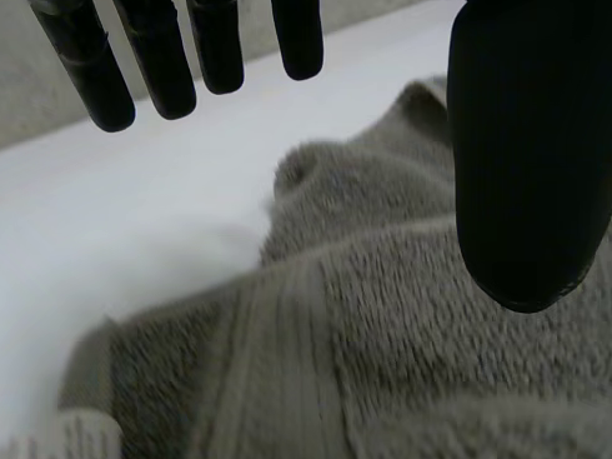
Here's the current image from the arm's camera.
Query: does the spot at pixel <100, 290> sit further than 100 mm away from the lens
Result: Yes.
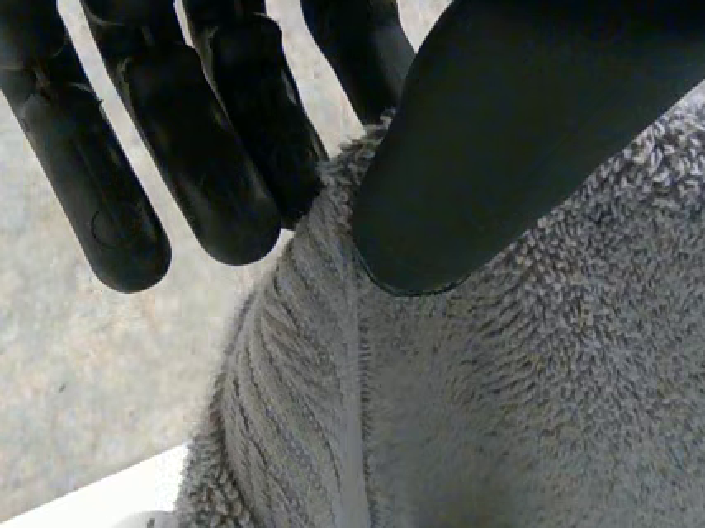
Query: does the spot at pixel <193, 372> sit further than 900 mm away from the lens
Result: No.
